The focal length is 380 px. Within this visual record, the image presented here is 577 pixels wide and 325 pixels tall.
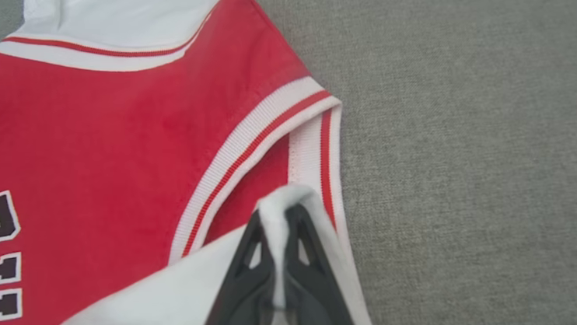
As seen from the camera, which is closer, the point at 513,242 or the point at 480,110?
the point at 513,242

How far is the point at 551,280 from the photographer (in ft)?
0.430

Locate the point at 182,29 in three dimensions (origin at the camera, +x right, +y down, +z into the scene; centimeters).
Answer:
(-5.5, -6.9, 20.0)

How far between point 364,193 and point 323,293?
0.081 m

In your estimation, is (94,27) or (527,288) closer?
(527,288)

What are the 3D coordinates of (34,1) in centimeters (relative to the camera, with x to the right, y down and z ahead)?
(-15.1, -9.6, 22.4)

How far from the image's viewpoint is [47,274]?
0.146 metres

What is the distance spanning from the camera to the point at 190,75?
0.172 metres

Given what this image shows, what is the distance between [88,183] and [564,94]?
0.204 metres

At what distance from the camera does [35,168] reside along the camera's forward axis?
0.550ft

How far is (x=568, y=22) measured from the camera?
7.15 inches

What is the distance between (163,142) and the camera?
0.542 feet

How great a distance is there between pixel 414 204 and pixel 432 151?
0.081 ft

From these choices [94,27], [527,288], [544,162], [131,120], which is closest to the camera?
[527,288]

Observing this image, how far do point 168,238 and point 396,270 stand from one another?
8.6 cm

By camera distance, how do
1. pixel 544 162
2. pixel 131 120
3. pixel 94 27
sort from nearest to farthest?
pixel 544 162, pixel 131 120, pixel 94 27

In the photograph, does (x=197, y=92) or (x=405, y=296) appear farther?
(x=197, y=92)

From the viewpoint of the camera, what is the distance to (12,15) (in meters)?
0.247

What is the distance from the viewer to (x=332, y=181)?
0.150 meters

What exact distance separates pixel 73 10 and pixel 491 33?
22.8cm

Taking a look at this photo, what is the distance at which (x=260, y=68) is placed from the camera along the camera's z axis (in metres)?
0.156

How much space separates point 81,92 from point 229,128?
0.085m

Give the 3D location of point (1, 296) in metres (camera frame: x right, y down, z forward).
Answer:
(-0.115, 0.053, 0.144)
